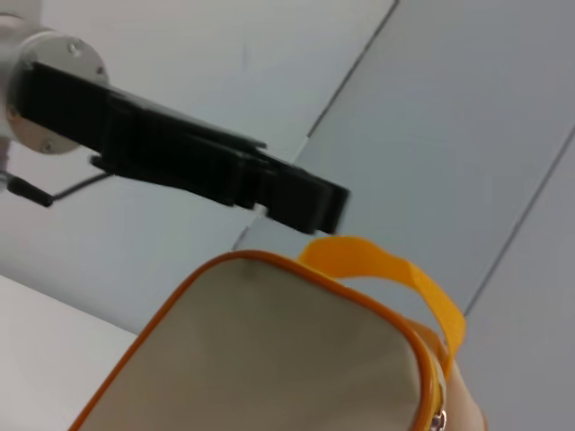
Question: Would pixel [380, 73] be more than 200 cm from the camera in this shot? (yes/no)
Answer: No.

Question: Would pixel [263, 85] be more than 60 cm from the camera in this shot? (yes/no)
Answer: Yes.

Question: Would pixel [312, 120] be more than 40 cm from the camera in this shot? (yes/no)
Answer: Yes.

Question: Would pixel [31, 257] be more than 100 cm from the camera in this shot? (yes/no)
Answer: No.

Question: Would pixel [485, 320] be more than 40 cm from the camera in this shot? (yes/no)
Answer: Yes.

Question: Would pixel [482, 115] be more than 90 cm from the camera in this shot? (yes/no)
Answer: No.

